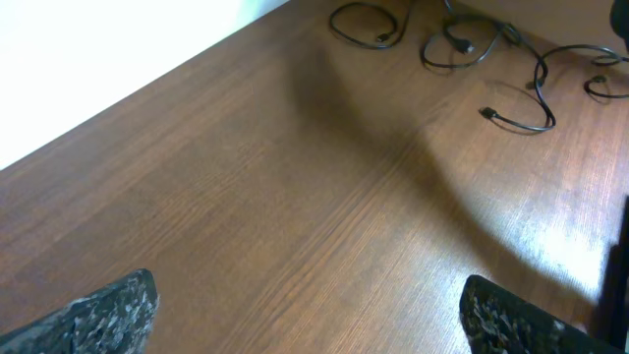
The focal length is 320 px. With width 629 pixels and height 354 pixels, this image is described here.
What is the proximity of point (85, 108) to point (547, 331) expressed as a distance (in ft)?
1.924

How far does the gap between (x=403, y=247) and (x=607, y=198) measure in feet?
1.189

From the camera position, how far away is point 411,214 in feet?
1.477

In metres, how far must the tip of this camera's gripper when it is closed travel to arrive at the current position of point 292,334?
0.294

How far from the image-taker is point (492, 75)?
64.5 cm

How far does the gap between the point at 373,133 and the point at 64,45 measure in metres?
0.449

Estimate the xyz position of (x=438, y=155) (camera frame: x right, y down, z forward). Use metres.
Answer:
(0.200, -0.036, 0.515)

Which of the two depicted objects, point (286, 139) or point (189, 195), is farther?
point (286, 139)

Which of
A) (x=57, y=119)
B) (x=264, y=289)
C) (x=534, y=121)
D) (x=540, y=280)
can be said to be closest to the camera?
(x=264, y=289)

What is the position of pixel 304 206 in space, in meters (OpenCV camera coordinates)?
(-0.015, 0.039, 0.442)

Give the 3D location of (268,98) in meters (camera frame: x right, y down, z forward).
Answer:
(-0.080, -0.136, 0.549)

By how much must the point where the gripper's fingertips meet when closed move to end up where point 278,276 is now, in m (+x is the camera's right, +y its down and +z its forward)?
(-0.043, 0.086, 0.291)

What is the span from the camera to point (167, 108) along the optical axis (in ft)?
1.692

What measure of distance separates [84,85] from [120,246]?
0.247 metres

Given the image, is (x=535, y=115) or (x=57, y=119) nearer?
(x=57, y=119)

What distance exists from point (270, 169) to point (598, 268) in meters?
0.475

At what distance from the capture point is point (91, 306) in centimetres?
6.9

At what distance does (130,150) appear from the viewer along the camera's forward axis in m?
0.464

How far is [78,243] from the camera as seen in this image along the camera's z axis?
38.4cm

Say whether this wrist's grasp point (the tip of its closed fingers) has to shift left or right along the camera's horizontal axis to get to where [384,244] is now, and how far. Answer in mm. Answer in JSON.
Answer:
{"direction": "right", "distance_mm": 93}

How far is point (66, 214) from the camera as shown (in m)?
0.403

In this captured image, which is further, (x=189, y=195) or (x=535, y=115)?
(x=535, y=115)

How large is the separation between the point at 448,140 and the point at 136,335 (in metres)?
0.538

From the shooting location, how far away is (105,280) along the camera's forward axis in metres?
0.365

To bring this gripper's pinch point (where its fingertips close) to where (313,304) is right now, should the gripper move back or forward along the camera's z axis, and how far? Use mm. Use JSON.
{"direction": "forward", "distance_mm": 277}

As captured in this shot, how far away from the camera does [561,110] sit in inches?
23.86

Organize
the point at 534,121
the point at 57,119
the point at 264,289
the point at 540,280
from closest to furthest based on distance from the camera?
the point at 264,289, the point at 540,280, the point at 57,119, the point at 534,121
